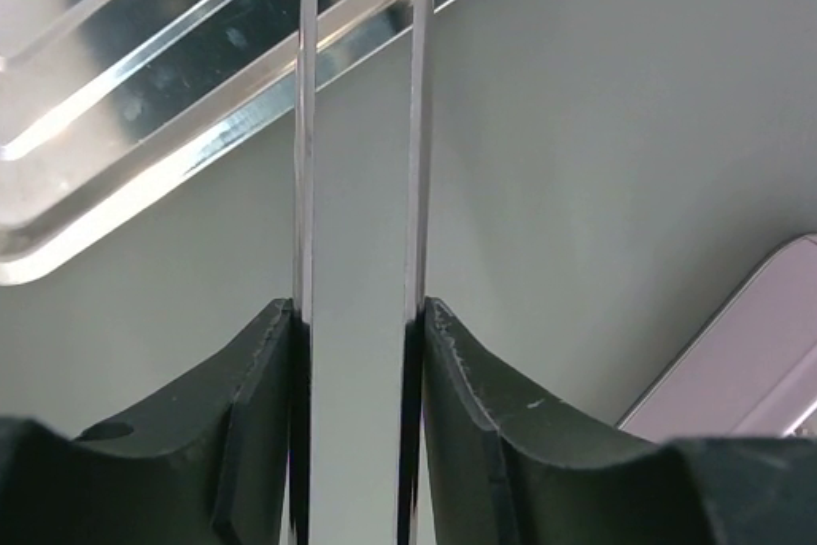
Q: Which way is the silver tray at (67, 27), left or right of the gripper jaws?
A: Left
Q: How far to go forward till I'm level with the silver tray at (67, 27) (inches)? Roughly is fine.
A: 4 in
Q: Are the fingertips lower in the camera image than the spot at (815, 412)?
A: No
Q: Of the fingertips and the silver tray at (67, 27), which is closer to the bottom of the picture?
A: The fingertips
